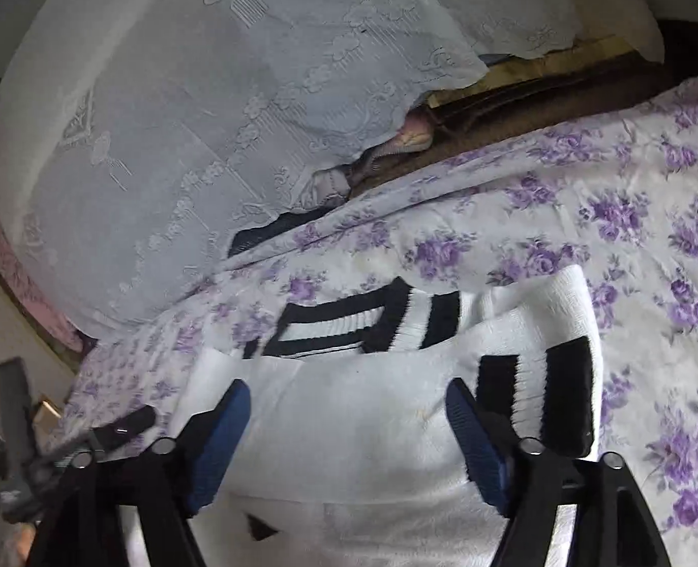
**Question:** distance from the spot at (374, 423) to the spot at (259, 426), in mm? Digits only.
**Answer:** 100

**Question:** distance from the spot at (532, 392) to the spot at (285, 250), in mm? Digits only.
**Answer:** 364

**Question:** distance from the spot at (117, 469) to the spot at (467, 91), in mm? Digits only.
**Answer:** 532

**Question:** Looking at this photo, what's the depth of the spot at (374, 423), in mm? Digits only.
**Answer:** 168

